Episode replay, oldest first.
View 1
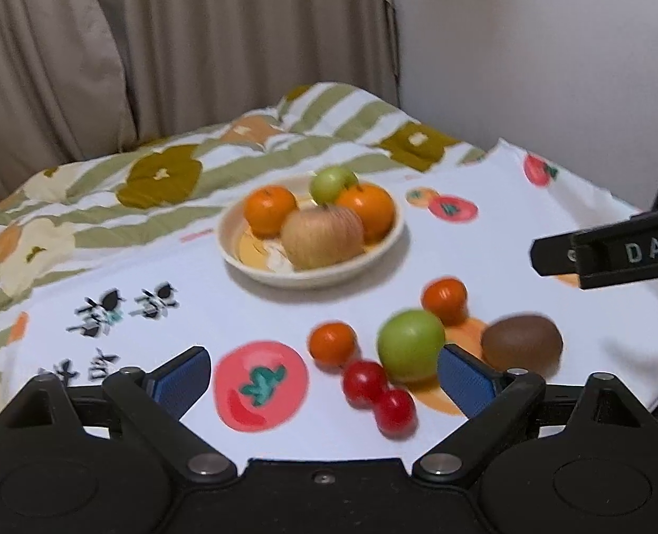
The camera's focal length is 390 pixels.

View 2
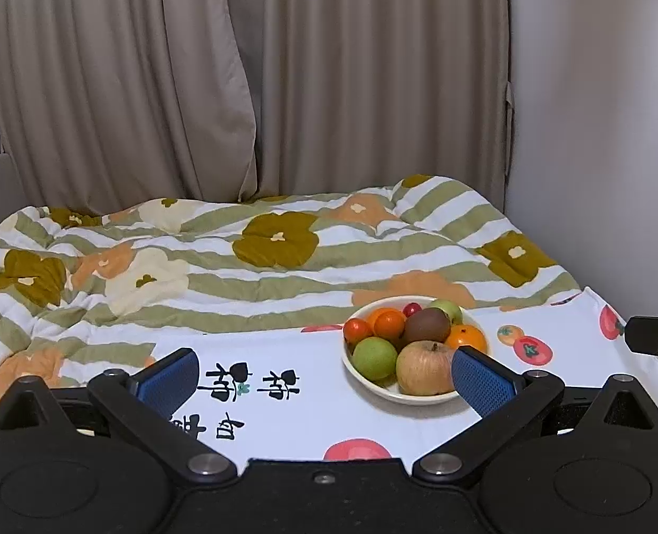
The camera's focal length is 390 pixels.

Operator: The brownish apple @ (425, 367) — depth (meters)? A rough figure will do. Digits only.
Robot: 0.40
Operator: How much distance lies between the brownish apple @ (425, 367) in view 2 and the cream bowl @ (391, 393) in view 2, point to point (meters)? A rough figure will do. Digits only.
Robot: 0.05
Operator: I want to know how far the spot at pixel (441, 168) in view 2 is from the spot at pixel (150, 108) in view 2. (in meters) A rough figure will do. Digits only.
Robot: 1.19
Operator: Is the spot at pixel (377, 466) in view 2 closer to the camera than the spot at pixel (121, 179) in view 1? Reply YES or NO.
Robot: YES.
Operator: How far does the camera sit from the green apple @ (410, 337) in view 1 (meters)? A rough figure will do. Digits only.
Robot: 0.26
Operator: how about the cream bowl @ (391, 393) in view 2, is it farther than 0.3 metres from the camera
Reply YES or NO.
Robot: YES.
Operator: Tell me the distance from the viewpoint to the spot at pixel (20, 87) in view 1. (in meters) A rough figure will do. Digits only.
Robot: 0.94
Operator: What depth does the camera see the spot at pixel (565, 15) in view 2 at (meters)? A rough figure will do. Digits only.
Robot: 0.91
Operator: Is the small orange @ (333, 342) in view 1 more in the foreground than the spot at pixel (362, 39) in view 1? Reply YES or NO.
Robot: YES.
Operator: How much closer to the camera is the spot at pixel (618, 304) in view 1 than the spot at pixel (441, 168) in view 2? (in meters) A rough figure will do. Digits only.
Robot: 1.27
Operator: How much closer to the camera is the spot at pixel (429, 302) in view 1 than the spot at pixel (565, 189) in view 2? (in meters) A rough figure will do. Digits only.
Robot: 0.84
